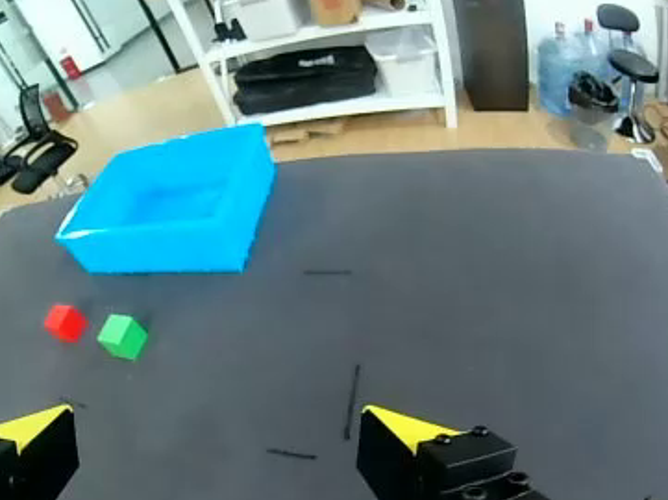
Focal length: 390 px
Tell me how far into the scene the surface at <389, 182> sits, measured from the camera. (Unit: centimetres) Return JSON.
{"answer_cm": 42.5}
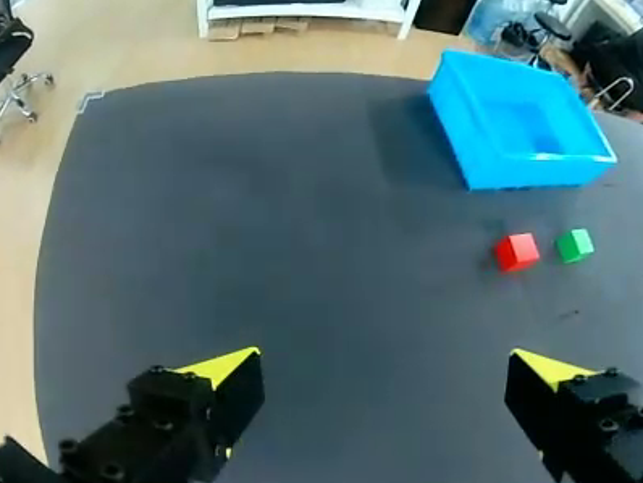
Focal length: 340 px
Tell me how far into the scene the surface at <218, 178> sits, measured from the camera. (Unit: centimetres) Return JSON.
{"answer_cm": 31.4}
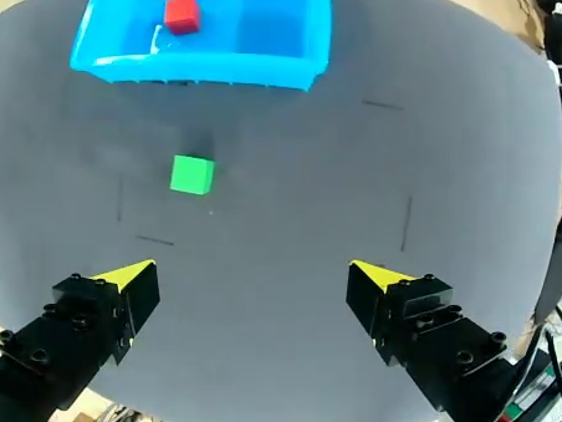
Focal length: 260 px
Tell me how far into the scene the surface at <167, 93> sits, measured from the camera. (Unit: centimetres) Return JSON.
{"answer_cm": 22.7}
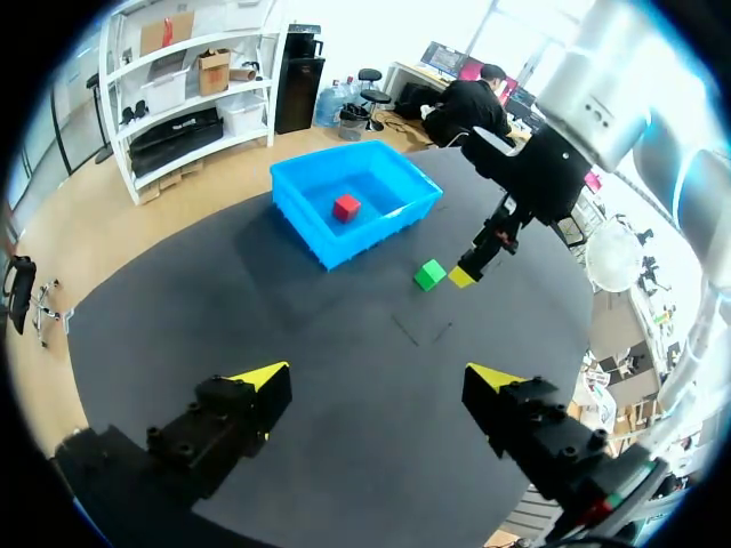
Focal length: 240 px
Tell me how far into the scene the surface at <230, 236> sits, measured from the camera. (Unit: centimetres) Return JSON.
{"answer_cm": 29.9}
